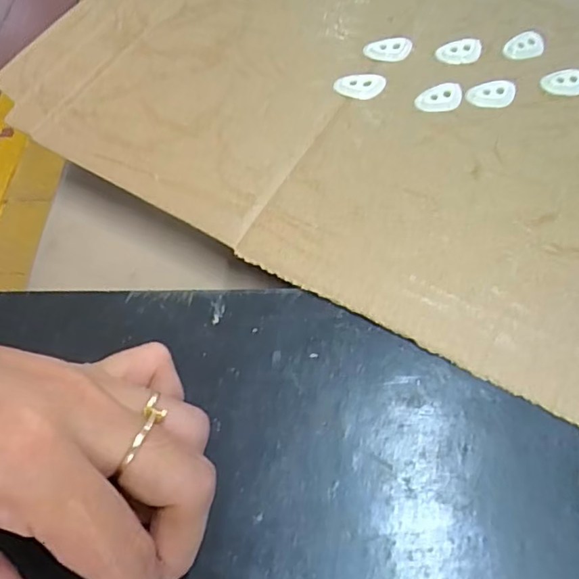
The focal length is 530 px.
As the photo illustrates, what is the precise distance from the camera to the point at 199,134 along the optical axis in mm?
252

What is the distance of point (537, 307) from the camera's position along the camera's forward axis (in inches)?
8.42

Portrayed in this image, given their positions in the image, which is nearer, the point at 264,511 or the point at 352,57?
the point at 264,511

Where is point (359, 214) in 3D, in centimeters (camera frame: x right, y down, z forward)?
(3.1, -3.3, 23.5)

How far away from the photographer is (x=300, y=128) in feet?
0.845

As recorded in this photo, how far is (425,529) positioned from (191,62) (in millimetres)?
241

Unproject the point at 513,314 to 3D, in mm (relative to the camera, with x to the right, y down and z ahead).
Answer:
(89, 10, 212)

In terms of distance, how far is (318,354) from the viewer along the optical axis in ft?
0.682

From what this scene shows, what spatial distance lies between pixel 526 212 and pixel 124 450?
0.189 metres

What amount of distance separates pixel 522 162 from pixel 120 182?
0.186 m

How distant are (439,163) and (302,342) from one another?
0.353 ft

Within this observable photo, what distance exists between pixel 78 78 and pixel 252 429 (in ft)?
0.656

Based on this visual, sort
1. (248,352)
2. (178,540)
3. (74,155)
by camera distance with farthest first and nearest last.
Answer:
(74,155) → (248,352) → (178,540)

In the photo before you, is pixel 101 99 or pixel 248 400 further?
pixel 101 99

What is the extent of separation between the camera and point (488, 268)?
22.2 cm

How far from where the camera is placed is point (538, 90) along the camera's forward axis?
27.2 cm

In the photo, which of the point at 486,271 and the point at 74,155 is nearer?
the point at 486,271

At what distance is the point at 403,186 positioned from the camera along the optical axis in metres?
0.240

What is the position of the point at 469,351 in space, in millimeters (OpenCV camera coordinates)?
(69, 24, 206)

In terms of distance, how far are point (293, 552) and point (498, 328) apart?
0.113 meters

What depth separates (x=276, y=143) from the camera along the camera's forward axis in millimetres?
253

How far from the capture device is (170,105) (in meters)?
0.260

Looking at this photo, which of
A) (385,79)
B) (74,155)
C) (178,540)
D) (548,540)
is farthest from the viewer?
(385,79)
